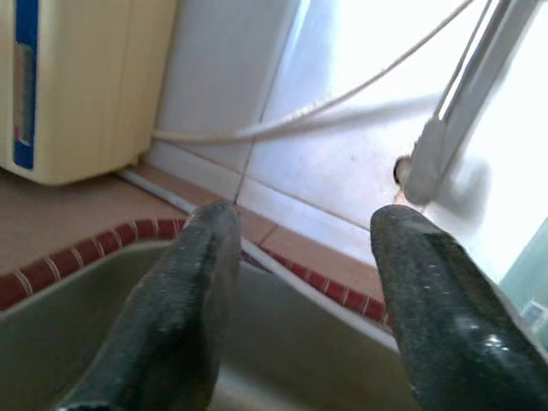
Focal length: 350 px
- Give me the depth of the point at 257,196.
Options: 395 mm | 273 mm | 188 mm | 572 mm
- 395 mm
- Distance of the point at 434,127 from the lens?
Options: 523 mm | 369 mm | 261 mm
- 261 mm
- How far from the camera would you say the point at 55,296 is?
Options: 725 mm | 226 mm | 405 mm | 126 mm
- 226 mm
